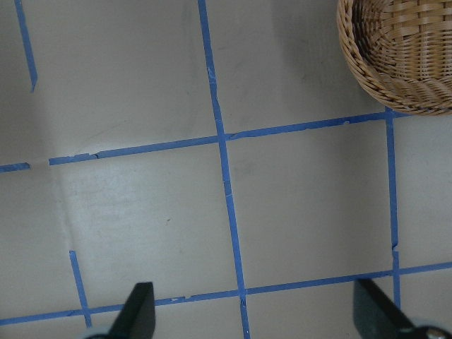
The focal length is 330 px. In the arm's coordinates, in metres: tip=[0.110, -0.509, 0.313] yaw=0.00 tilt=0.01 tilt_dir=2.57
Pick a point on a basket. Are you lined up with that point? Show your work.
Basket: pixel (396, 42)
Where the gripper would land: (237, 186)
Error right in the picture ≈ 0.211 m
Error up in the picture ≈ 0.187 m
Picture right, in the arm's axes = (cos(yaw), sin(yaw)) = (cos(0.00), sin(0.00)) = (1.000, 0.000)
Picture up, in the arm's axes = (-sin(yaw), cos(yaw)) = (0.000, 1.000)
Move = error right · picture right + error up · picture up = 0.211 · (1.000, 0.000) + 0.187 · (0.000, 1.000) = (0.211, 0.187) m
Goal = tip + move = (0.110, -0.509) + (0.211, 0.187) = (0.321, -0.322) m
Distance to move = √(0.211² + 0.187²) = 0.282 m
Lined up (within 0.02 m)? 0.282 ≥ 0.02, so no
